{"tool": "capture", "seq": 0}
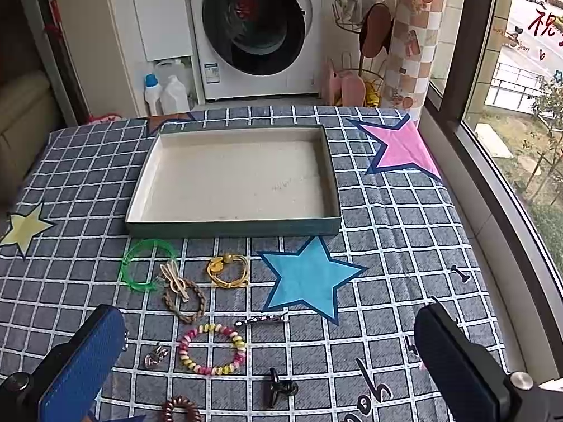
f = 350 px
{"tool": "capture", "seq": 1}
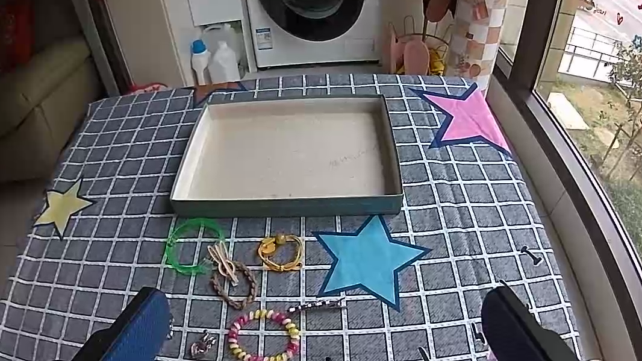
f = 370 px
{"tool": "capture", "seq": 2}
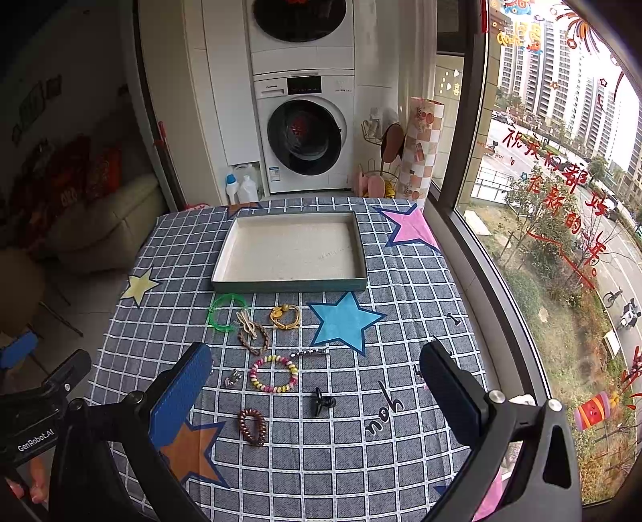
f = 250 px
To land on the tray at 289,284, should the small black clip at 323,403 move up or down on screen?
up
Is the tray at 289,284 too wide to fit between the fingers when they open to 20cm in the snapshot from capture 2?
Yes.
